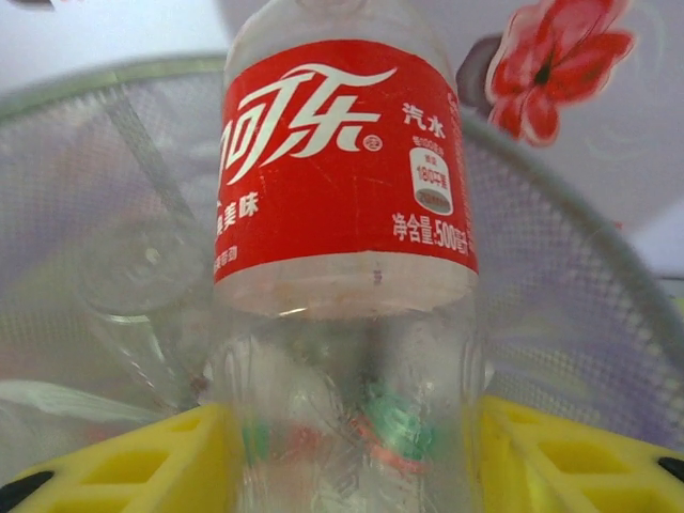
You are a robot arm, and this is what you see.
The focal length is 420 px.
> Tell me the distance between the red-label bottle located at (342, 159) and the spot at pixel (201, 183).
14.0 centimetres
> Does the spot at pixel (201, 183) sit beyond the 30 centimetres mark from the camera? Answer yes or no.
no
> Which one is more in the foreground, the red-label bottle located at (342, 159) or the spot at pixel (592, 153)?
the red-label bottle located at (342, 159)
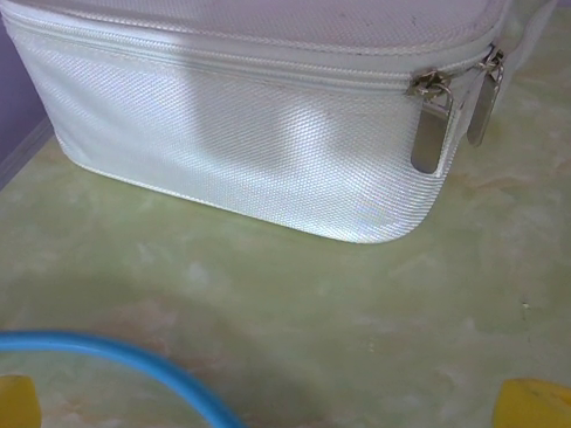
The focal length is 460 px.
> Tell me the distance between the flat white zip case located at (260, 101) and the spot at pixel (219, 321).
8.9 centimetres
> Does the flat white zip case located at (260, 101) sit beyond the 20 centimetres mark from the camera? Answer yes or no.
no
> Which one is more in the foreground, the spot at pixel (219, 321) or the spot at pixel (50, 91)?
the spot at pixel (219, 321)
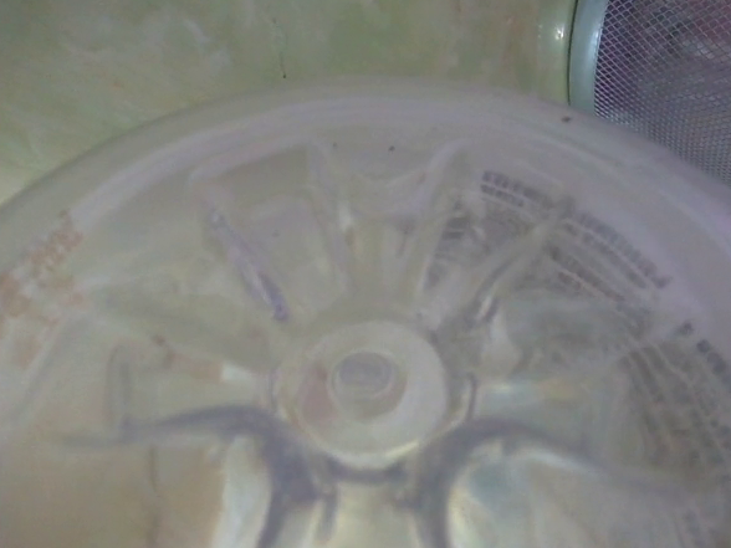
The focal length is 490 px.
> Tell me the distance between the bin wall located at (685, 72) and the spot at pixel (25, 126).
27.8 centimetres
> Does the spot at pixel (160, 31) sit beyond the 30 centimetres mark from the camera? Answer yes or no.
no
